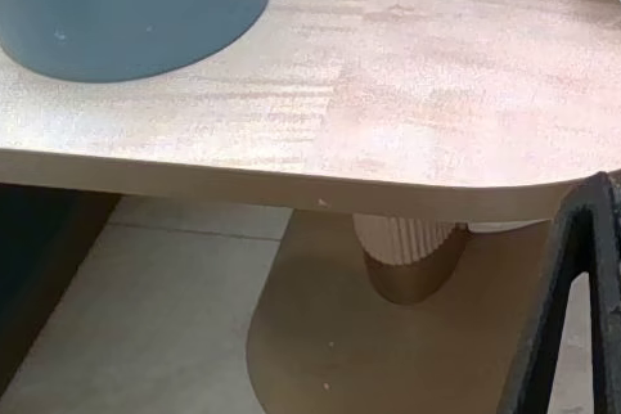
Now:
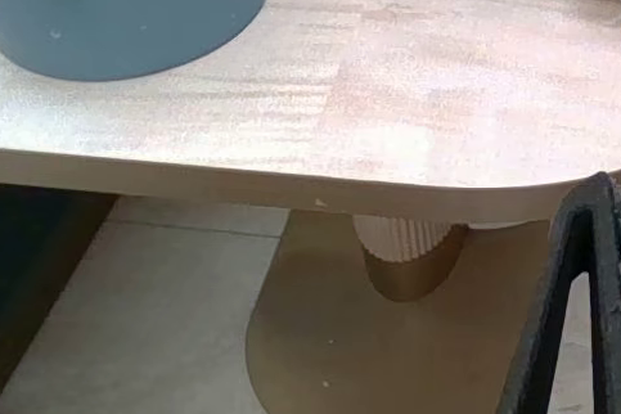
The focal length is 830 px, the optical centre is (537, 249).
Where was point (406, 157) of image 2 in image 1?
[408, 157]
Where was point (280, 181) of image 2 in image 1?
[284, 181]
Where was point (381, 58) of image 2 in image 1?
[382, 59]
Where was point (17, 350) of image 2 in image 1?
[18, 353]
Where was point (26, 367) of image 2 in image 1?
[27, 369]
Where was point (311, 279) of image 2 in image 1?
[312, 282]
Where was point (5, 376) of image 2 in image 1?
[7, 378]
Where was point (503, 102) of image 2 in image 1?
[504, 102]
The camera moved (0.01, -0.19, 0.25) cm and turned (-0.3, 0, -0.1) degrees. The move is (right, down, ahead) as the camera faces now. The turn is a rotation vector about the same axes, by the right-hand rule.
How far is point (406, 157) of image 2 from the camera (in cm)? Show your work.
Same point in image 1: (408, 157)
Lens distortion: small
With the camera's turn undone = (408, 157) rotated by (0.3, 0, 0.1) degrees = (408, 152)
Disparity in y = 152 − 157 = -5 px, too small to triangulate
Estimated depth ≈ 30.9 cm
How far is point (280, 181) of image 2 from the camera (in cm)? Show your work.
Same point in image 1: (284, 181)
Lens distortion: small
With the camera's turn undone = (284, 181) rotated by (0.3, 0, 0.1) degrees = (284, 176)
Disparity in y = 176 − 181 = -5 px, too small to triangulate
Estimated depth ≈ 30.6 cm
